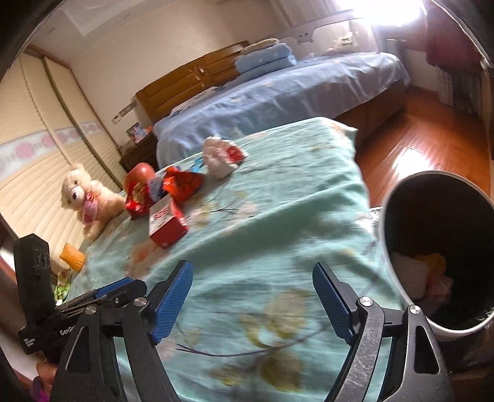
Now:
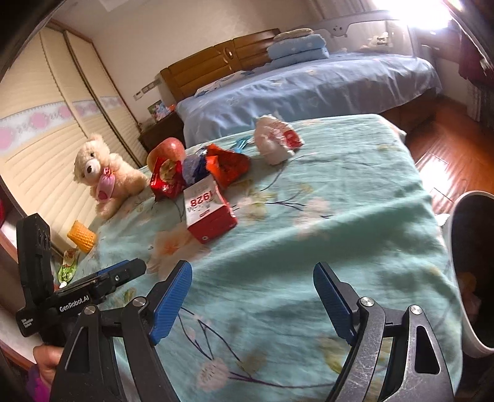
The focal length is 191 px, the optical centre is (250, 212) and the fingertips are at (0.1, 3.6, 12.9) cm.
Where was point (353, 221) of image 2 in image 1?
[268, 216]
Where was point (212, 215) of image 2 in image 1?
[167, 225]
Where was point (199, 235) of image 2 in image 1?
[160, 242]
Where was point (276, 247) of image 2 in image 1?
[210, 244]
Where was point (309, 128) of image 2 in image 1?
[255, 140]
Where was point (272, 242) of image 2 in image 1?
[207, 240]
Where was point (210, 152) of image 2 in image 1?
[168, 174]
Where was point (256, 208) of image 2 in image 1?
[203, 217]
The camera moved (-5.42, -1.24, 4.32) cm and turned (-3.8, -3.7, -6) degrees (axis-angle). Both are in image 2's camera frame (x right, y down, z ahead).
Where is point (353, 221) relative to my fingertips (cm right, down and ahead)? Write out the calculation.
Same point in image 1: (268, 216)
Lens distortion: too large to triangulate
Estimated depth ≈ 14.2 cm
Right of the camera ≈ 8.5 cm
Down from the camera ≈ 0.7 cm
Offset = (right, down, depth) - fingertips = (8.5, 0.7, 14.2) - (0.1, 3.6, 12.9) = (8.4, -2.9, 1.3) cm
Would closing now pinch that exact spot? no
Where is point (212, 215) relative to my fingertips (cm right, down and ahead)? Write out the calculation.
Same point in image 1: (167, 225)
Lens distortion: too large to triangulate
Estimated depth ≈ 19.3 cm
Right of the camera = (x - centre x) × depth / focal length = (212 - 250) × 19.3 / 191 = -3.8 cm
Down from the camera = (y - centre y) × depth / focal length = (215 - 212) × 19.3 / 191 = 0.3 cm
Offset = (right, down, depth) - fingertips = (-3.8, 0.3, 19.3) - (0.1, 3.6, 12.9) = (-3.9, -3.3, 6.4) cm
Would closing now pinch that exact spot? no
